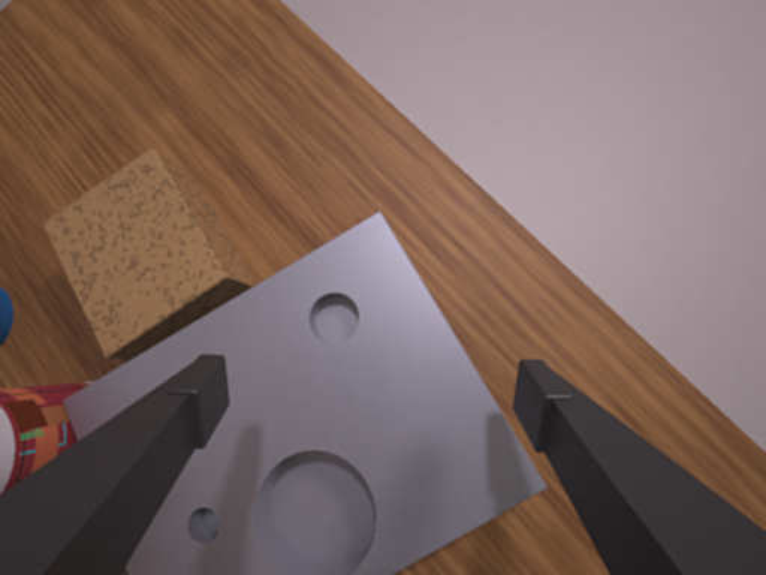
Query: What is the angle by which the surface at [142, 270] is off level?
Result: 0 deg
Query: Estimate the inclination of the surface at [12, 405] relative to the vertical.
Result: 0 deg
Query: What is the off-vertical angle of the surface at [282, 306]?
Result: 90 deg
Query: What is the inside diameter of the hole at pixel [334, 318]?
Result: 1 inch
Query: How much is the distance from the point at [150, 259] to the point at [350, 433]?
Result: 5 inches
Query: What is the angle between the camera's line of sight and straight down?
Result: 12 deg
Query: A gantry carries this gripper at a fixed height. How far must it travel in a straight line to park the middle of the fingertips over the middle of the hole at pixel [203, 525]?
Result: 4 inches
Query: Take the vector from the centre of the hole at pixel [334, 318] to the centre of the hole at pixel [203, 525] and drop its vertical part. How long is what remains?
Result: 4 inches
